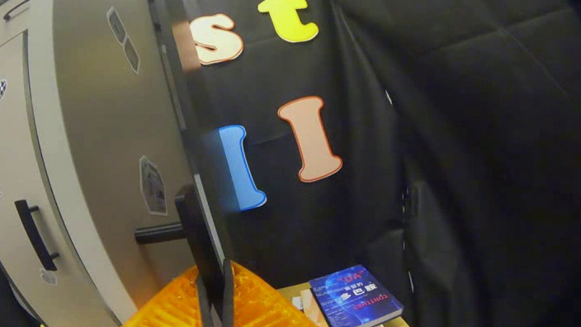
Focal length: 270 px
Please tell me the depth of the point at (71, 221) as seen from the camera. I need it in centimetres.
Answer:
about 7.4 centimetres
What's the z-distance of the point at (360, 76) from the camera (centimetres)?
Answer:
about 94.5 centimetres
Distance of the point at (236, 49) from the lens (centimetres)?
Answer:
about 82.0 centimetres
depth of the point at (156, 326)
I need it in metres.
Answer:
about 0.072 metres
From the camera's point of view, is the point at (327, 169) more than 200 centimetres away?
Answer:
nope
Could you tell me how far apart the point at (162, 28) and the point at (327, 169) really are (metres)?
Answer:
about 0.765 metres
